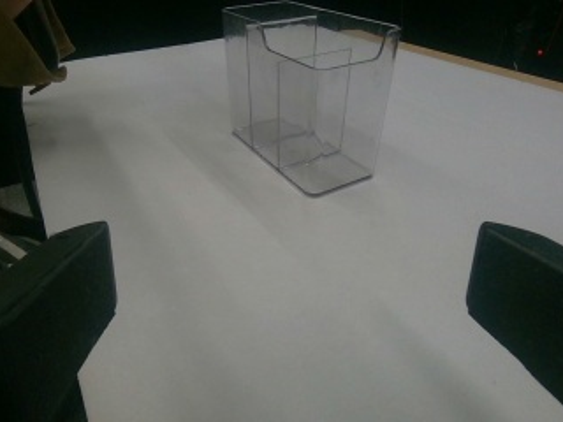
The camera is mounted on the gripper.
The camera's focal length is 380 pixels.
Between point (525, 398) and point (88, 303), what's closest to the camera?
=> point (88, 303)
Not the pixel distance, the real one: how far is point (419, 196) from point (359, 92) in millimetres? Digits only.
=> 85
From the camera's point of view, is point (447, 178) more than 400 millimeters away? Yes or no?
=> No.
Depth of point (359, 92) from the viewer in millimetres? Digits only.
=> 243
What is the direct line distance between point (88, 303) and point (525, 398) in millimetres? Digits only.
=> 170
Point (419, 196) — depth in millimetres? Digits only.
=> 275
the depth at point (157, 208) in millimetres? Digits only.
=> 250
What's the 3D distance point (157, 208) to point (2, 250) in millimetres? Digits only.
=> 98
